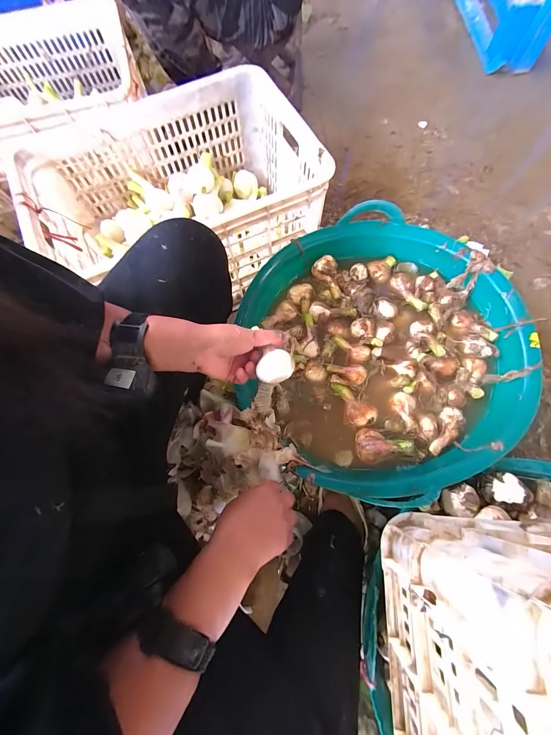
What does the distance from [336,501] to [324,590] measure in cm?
19.3

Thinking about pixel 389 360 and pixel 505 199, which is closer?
pixel 389 360

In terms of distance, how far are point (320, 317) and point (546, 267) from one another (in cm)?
65.4

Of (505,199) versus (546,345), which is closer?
(546,345)

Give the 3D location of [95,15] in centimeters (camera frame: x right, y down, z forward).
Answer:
(-44.9, -87.9, 70.9)

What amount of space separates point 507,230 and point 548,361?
37.4cm

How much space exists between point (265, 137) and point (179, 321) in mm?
613

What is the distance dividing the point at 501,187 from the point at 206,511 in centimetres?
119.1

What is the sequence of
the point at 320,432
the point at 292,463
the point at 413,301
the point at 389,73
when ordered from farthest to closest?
1. the point at 389,73
2. the point at 413,301
3. the point at 320,432
4. the point at 292,463

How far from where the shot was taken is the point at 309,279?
63.8 cm

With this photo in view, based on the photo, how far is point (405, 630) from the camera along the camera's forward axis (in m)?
0.332

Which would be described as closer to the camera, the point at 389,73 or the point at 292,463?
the point at 292,463

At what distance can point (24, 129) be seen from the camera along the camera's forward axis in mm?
602

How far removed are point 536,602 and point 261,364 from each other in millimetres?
296

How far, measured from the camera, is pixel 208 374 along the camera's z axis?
14.07 inches

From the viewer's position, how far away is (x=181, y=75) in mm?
729

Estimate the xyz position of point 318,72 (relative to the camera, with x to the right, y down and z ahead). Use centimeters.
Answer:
(16.4, -111.2, 107.1)

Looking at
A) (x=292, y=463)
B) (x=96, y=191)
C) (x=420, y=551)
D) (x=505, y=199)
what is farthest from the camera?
(x=505, y=199)

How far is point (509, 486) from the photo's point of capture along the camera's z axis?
1.449 ft

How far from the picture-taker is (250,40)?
807 millimetres

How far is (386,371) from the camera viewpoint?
57.5 cm

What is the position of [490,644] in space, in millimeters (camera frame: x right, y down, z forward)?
(144, 186, 191)

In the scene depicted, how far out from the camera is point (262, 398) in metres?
0.389
